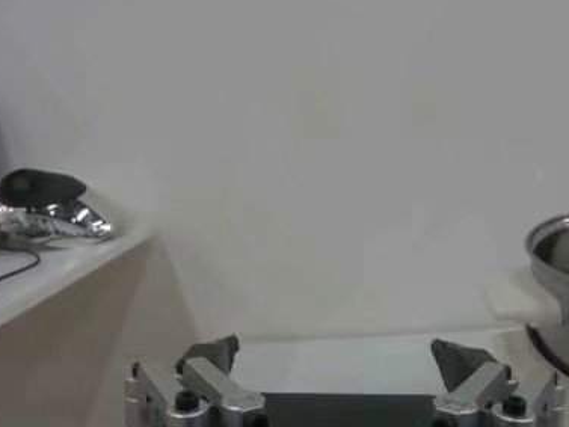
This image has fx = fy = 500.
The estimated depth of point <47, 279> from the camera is 56.2 centimetres.
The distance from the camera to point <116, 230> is 74.2 centimetres.
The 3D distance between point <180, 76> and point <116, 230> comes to 24.2 centimetres.
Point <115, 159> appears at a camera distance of 78.1 centimetres.
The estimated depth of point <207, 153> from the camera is 75.0 centimetres.
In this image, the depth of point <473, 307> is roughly 71.2 centimetres.
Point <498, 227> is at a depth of 68.5 centimetres.
